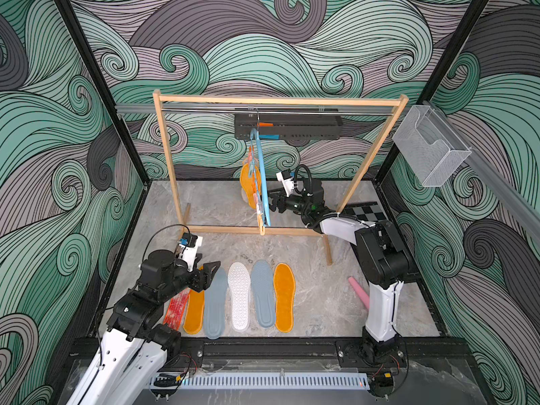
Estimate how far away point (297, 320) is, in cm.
82.3
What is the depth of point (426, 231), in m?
0.955
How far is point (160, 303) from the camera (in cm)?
52.0
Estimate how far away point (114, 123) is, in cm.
100.2
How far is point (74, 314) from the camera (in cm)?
77.7
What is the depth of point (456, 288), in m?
0.817
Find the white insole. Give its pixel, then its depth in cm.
(239, 280), 89.7 cm
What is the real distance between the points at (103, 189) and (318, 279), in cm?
87.8
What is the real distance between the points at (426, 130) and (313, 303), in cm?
76.9
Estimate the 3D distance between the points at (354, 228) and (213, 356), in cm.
57.7
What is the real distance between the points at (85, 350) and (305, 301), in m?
0.725
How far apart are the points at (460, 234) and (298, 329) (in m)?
0.615
